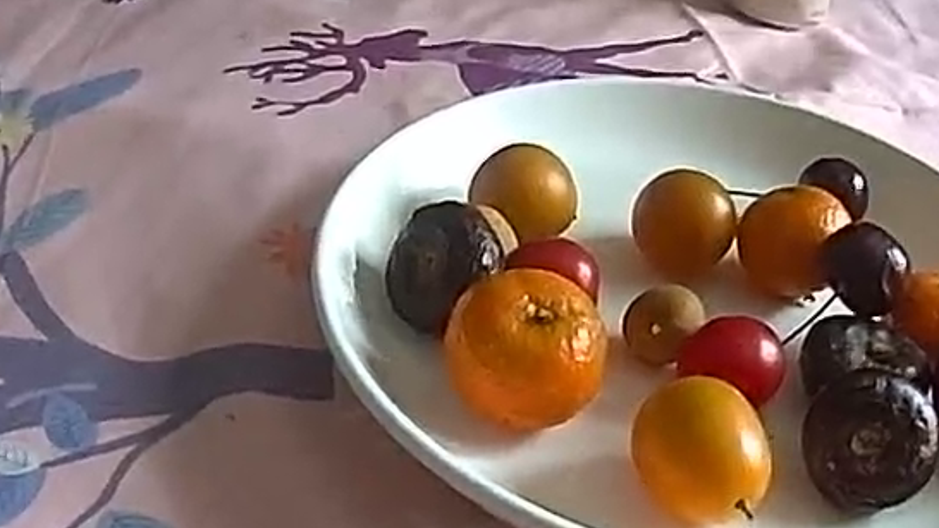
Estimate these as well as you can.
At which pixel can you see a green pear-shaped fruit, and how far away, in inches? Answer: green pear-shaped fruit not visible
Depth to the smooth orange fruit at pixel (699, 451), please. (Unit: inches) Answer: 10.5
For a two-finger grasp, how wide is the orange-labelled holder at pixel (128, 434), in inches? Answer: not in this picture
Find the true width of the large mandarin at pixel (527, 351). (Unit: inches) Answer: 1.8
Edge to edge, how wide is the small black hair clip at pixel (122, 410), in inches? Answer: not in this picture
